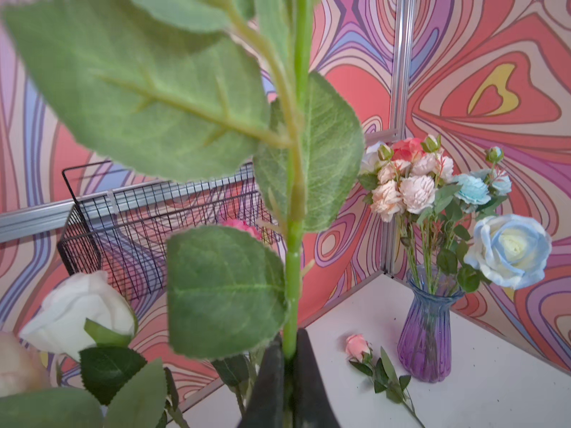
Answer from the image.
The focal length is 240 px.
Query: Let me know the depth of the spot at (459, 142).
Result: 61.4 cm
Query: Distance from the spot at (272, 347) to the spot at (139, 400)?
Result: 13.8 cm
Query: What depth does the camera see the spot at (447, 163) at?
Result: 44.7 cm
Query: In this picture, how far from the camera is the spot at (335, 280)?
Result: 77.6 cm
Query: Given the spot at (39, 392) and the spot at (272, 347), return the one farther from the camera.
Result: the spot at (39, 392)
Query: Relative to the camera, is the spot at (14, 324) farther off than the spot at (139, 400)? (Y/N)
Result: Y
Query: how far between the spot at (459, 142) and the spot at (335, 280)
Result: 49.4 cm
Query: how far is it the spot at (39, 392) to the spot at (14, 324)
Result: 37.6 cm
